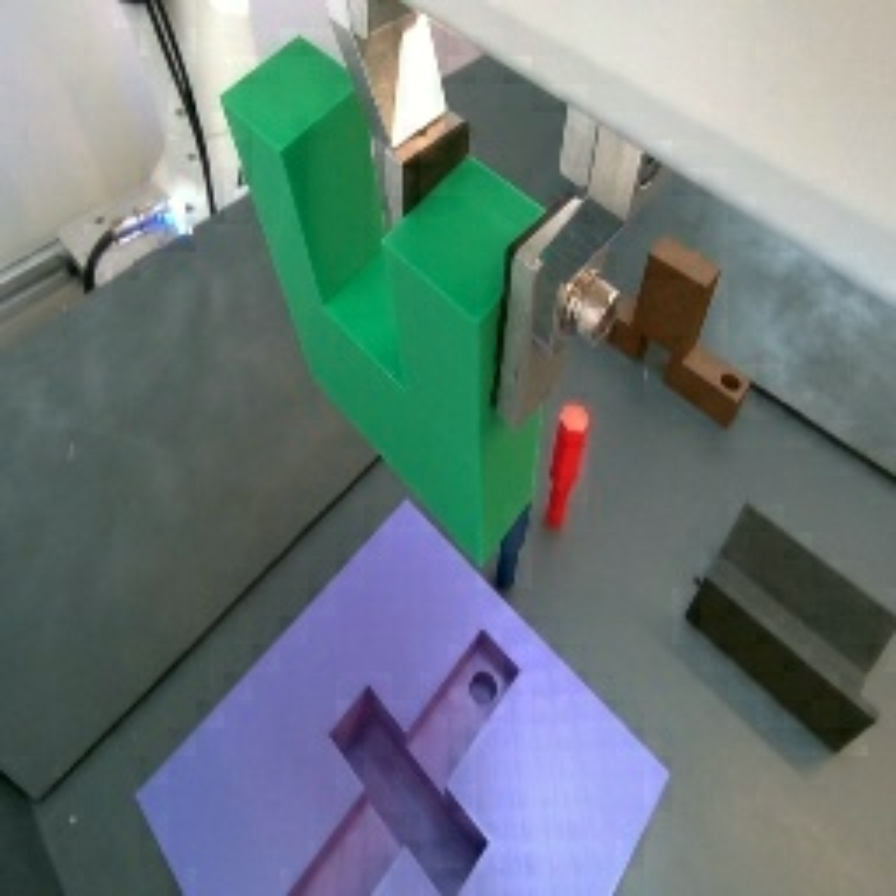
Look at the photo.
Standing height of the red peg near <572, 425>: 10.0 cm
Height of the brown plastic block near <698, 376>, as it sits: 3.0 cm
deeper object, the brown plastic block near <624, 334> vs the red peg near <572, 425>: the brown plastic block
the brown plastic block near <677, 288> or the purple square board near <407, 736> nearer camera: the purple square board
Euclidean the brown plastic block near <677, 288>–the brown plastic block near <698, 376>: 7.2 cm
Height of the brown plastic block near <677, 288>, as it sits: 10.0 cm
